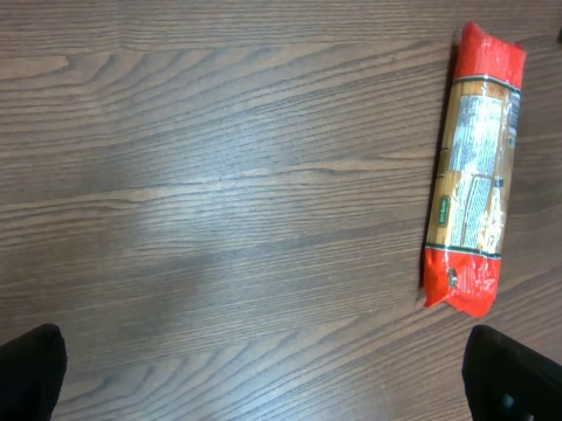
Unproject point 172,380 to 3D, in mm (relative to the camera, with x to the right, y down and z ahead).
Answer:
(-101, 159, 347)

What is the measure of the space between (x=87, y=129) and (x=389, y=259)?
32.5cm

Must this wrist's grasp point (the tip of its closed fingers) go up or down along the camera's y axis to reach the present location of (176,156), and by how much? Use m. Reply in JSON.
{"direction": "up", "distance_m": 0.084}

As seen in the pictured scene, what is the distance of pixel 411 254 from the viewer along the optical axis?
16.66 inches

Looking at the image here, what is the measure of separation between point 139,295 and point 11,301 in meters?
0.10

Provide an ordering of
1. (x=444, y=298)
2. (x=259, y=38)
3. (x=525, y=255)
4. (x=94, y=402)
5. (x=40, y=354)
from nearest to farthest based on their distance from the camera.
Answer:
(x=40, y=354) → (x=94, y=402) → (x=259, y=38) → (x=444, y=298) → (x=525, y=255)

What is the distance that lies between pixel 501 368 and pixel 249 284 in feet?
0.99

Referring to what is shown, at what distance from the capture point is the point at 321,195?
1.283 ft

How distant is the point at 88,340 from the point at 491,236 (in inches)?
16.19

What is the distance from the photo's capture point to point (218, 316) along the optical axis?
36.0 cm

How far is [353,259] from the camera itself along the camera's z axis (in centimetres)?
40.2

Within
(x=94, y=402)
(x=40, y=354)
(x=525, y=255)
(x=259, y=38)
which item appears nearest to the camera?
(x=40, y=354)

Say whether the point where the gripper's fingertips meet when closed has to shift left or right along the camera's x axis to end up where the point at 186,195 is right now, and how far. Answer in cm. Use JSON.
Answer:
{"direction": "left", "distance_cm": 8.2}

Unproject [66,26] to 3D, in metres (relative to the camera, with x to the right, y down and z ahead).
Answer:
(-0.188, -0.161, 0.319)

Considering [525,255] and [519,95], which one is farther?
[525,255]

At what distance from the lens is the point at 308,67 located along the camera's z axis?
0.39m

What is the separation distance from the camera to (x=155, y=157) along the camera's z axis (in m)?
0.34

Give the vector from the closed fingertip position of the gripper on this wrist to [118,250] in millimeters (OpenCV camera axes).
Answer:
(-139, 2, 238)

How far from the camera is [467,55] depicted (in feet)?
1.35

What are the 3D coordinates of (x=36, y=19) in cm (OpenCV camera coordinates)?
(-21.0, -16.5, 31.2)

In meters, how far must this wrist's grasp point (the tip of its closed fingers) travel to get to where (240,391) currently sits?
0.31

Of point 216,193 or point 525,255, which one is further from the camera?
point 525,255

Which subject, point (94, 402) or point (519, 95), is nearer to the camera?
point (94, 402)

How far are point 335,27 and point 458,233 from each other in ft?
0.82

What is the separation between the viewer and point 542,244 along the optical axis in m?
0.48

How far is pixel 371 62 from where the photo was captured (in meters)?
0.41

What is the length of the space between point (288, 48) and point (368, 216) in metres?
0.19
